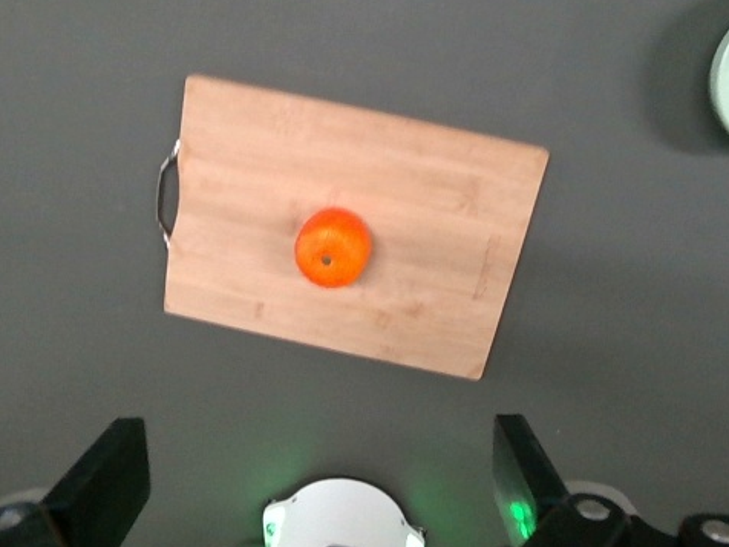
For the TCP to aim directly at the wooden cutting board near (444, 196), the required in-plane correction is 8.8 cm right and 5.9 cm up.
Judging by the wrist camera, the tool tip reaches alignment with the orange by moving up.
Moving straight along its axis, the tool tip reaches the level of the wooden cutting board after 38.9 cm.
The approach depth from the fingertips to the orange is about 34.7 cm.
